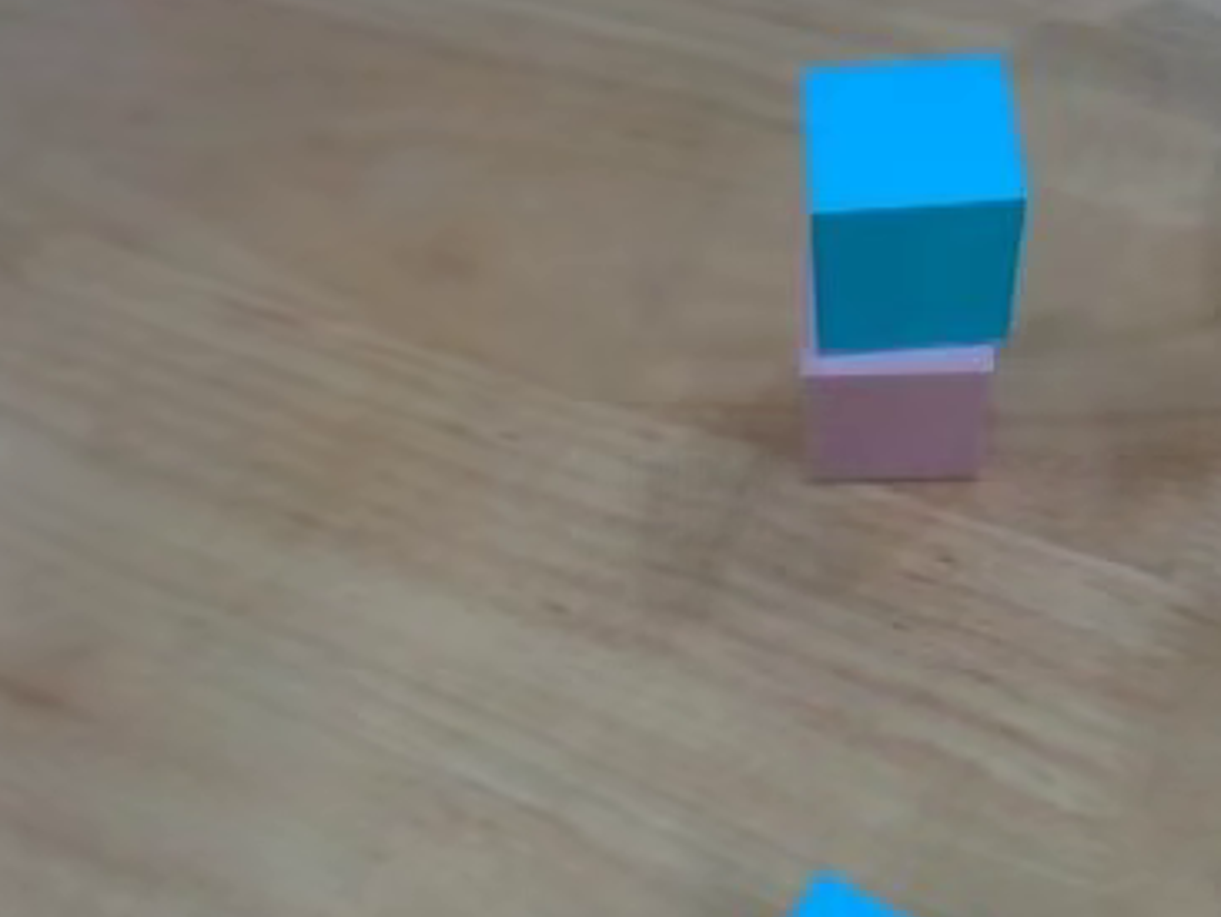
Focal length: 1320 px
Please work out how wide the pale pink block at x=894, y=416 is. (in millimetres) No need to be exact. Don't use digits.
Twenty-nine millimetres.
